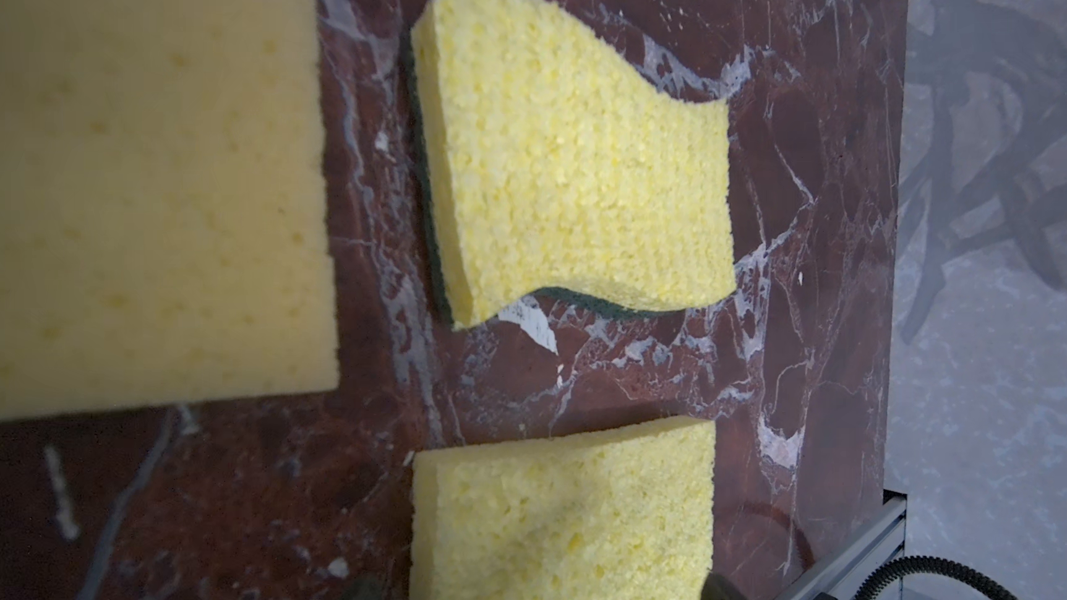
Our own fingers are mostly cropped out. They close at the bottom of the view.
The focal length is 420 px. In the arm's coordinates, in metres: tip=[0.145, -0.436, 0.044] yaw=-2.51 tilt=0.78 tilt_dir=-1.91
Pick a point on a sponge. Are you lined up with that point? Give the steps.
Sponge: pixel (556, 571)
Spot straight below the gripper: (499, 569)
Gap right in the picture ≈ 0.020 m
Gap up in the picture ≈ -0.007 m
Picture right, in the arm's axes = (cos(yaw), sin(yaw)) = (cos(-2.51), sin(-2.51)) = (-0.807, -0.590)
Picture up, in the arm's axes = (-sin(yaw), cos(yaw)) = (0.590, -0.807)
Move = gap right × picture right + gap up × picture up = 0.020 × (-0.807, -0.590) + (-0.007) × (0.590, -0.807) = (-0.020, -0.006) m
Goal = tip + move = (0.145, -0.436) + (-0.020, -0.006) = (0.125, -0.442) m
Length of the move = √((-0.020)² + (-0.006)²) = 0.021 m
Lined up (within 0.02 m)? 0.021 ≥ 0.02, so no
